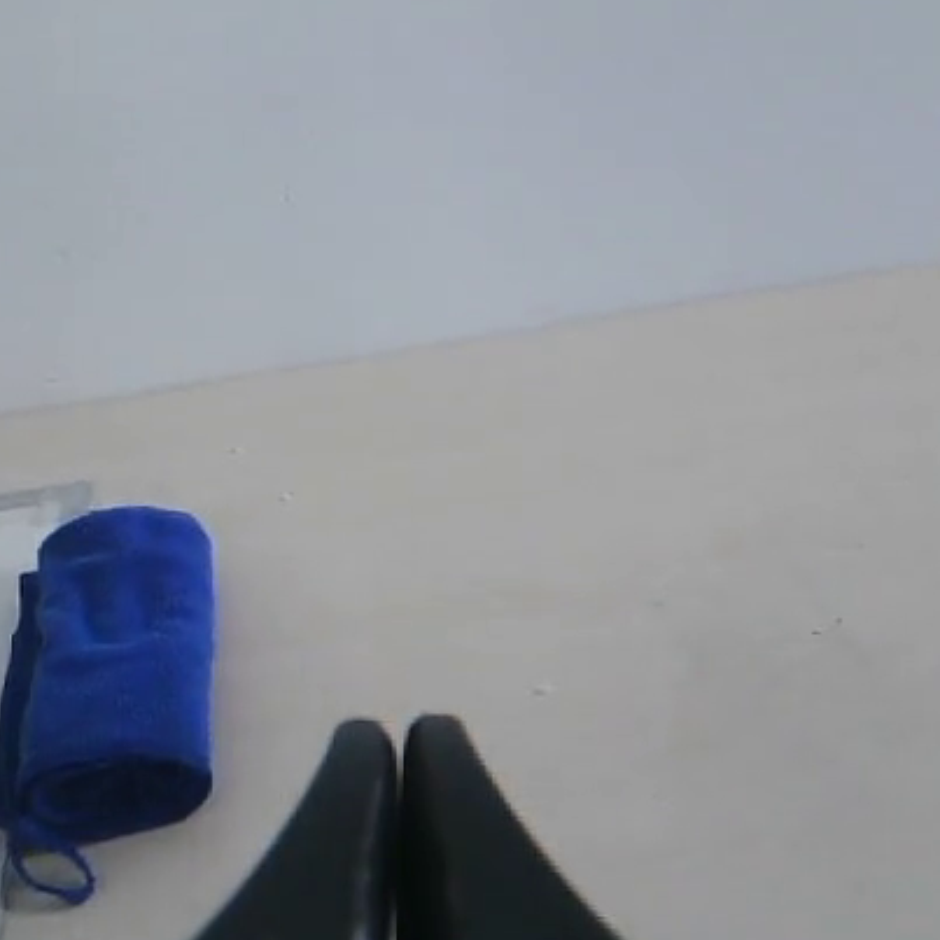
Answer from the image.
| required jaw opening for the blue cloth @ x=115, y=661 | 8.0 cm |
